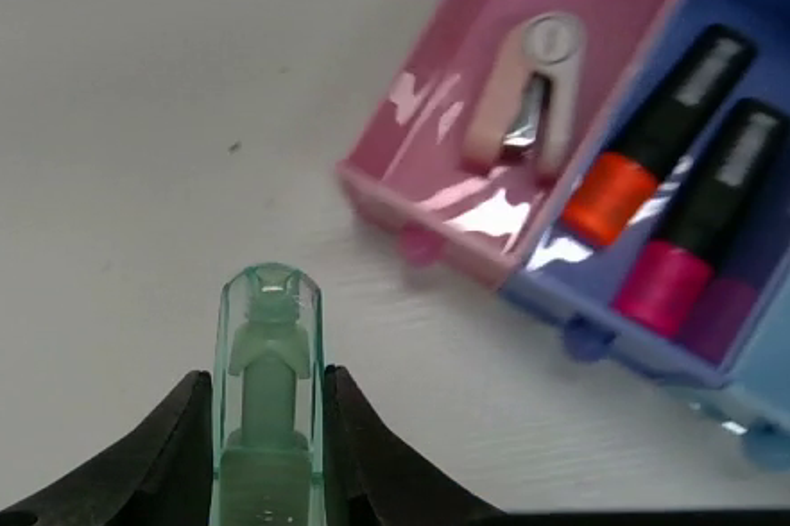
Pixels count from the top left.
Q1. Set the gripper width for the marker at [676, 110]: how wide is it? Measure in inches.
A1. 1.0 inches

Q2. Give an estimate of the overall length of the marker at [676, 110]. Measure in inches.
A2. 4.2 inches

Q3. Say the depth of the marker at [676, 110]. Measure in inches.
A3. 11.4 inches

